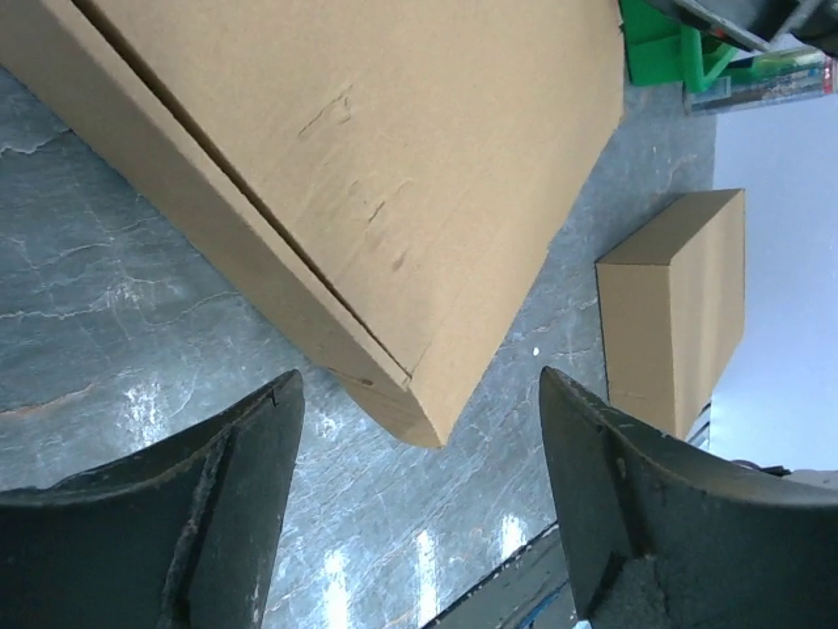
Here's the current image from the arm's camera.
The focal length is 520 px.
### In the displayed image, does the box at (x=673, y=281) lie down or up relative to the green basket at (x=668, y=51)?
down

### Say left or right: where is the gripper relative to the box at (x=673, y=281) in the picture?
left

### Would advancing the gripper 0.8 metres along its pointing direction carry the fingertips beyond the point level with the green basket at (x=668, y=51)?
yes

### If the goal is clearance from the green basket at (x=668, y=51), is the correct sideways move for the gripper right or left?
left

